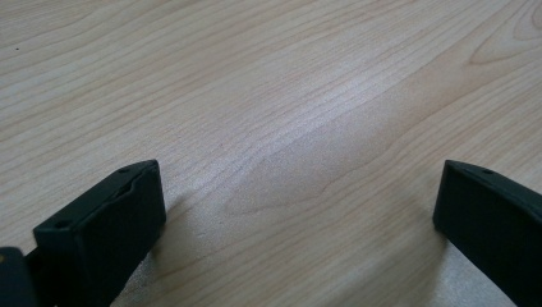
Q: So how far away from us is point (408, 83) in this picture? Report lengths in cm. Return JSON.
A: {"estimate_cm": 12.3}
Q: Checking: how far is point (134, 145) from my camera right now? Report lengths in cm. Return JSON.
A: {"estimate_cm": 10.9}
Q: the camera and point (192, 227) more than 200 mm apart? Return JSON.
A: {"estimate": false}
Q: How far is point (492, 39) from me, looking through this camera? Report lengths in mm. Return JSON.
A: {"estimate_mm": 136}
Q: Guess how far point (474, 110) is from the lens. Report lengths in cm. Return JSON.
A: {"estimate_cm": 11.7}
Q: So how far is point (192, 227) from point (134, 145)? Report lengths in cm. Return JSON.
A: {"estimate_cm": 4.1}
